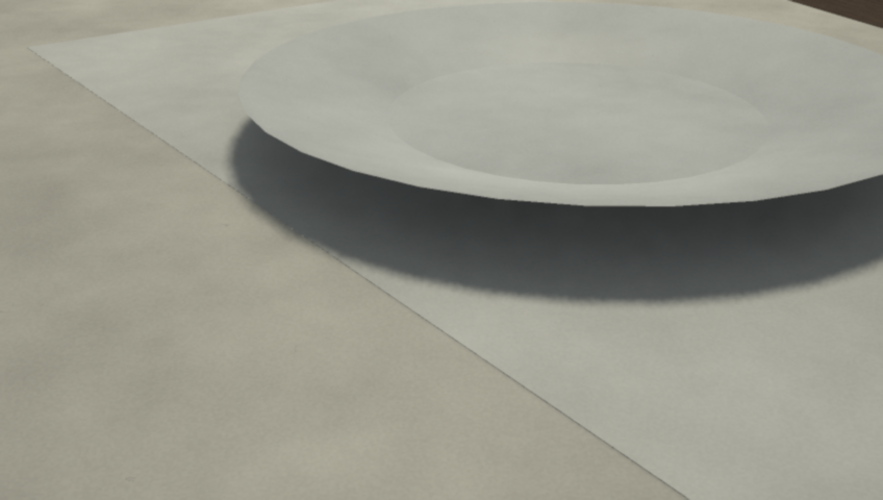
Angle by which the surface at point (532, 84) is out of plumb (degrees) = 90°
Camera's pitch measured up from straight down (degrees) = 63°
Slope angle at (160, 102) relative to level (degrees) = 0°
